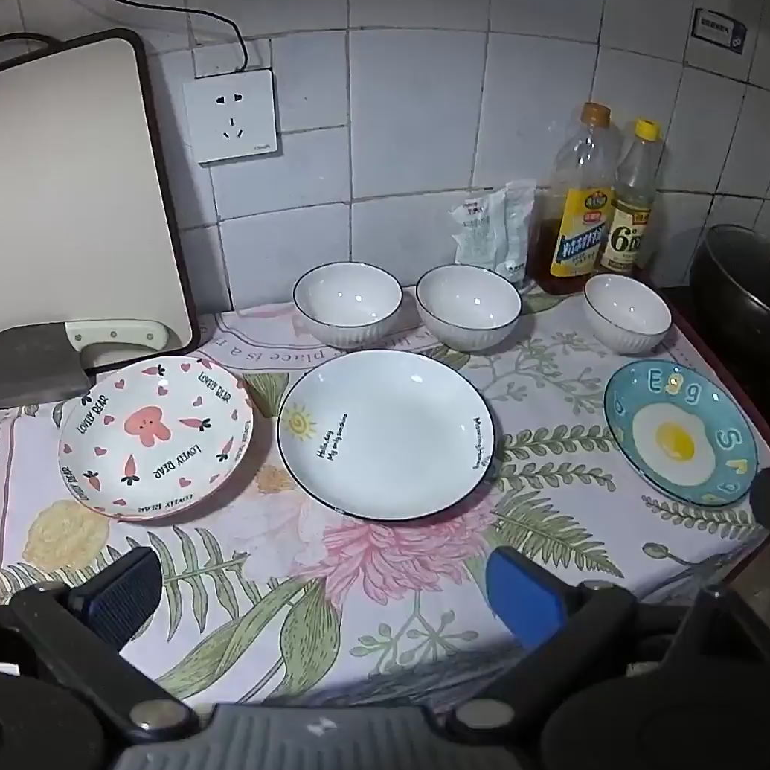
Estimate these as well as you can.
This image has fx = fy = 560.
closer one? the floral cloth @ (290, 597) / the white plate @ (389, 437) The floral cloth.
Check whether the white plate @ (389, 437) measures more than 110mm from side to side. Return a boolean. True
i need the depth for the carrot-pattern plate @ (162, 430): Roughly 551mm.
